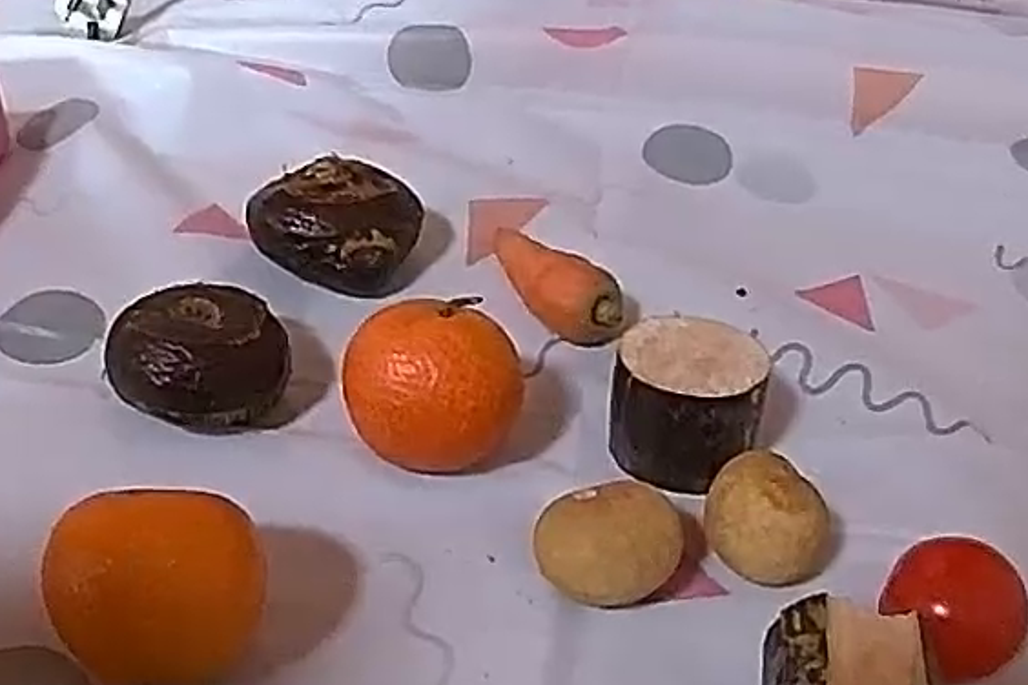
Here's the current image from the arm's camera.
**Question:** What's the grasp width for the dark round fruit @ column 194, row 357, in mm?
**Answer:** 44

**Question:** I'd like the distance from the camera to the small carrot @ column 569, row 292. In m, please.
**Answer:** 0.285

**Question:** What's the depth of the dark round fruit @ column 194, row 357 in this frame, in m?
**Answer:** 0.244

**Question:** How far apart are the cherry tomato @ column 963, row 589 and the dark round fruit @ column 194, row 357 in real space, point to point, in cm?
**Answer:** 16.9

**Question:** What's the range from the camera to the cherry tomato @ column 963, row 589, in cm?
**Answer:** 20.0

